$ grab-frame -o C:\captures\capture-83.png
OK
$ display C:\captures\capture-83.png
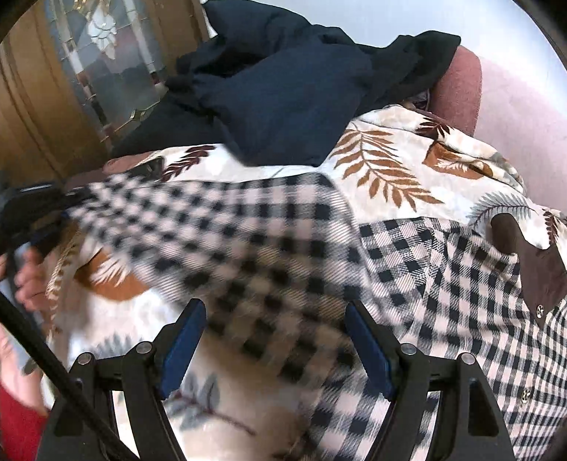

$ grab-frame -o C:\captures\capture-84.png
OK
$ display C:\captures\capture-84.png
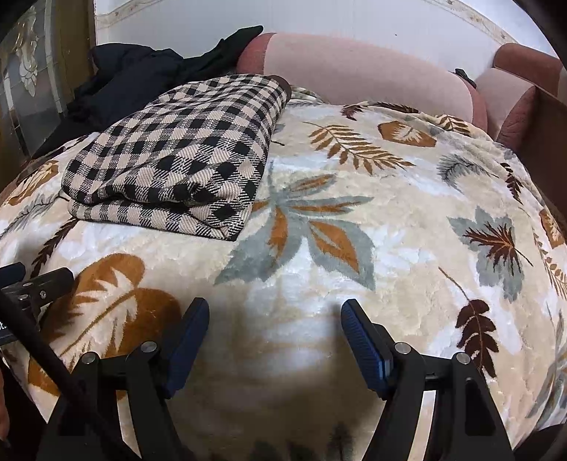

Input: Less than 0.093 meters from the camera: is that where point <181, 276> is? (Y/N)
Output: N
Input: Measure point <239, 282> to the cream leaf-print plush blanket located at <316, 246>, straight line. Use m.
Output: 0.063 meters
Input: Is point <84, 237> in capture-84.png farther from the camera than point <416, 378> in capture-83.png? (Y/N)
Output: Y
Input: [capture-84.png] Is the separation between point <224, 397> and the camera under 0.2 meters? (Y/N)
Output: Y
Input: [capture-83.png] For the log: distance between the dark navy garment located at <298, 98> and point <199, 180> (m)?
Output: 0.169 meters
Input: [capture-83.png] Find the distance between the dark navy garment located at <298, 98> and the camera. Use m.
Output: 0.250 meters
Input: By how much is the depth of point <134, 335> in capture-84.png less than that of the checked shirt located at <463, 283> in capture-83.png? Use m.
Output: 0.062 meters
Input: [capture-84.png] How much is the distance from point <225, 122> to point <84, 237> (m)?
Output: 0.173 meters
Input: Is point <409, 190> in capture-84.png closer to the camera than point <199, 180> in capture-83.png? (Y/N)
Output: Y
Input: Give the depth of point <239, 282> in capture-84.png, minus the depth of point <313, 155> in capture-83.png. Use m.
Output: -0.138 meters
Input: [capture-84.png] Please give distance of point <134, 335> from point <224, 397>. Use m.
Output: 0.066 meters
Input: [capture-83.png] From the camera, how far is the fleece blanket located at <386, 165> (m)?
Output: 0.262 meters
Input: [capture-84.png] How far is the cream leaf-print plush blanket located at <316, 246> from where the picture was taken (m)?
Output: 0.166 meters
